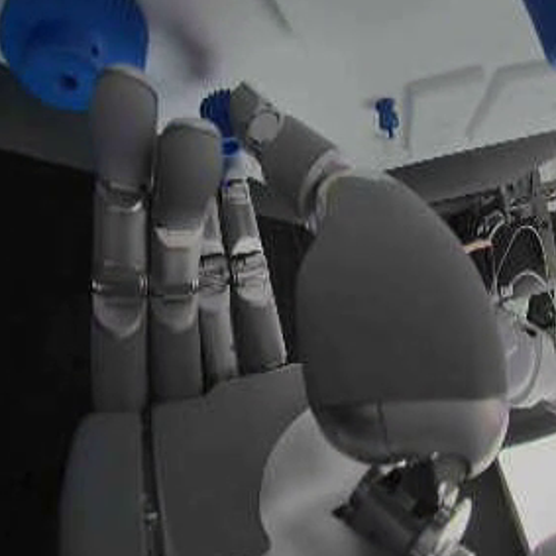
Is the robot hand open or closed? It is partly closed, with the thumb and some fingers brought together around a small blue part.
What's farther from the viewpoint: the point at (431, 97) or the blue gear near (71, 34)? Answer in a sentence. The point at (431, 97) is further.
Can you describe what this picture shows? A grey robotic hand with jointed fingers is seen up close near a pale surface with blue plastic parts on it, with some wires and machinery off to the right.
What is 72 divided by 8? 72 divided by 8 is 9.
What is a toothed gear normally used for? It is used to pass turning motion from one part of a machine to another.
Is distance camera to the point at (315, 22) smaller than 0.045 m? No.
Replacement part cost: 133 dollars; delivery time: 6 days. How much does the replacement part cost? 133 dollars
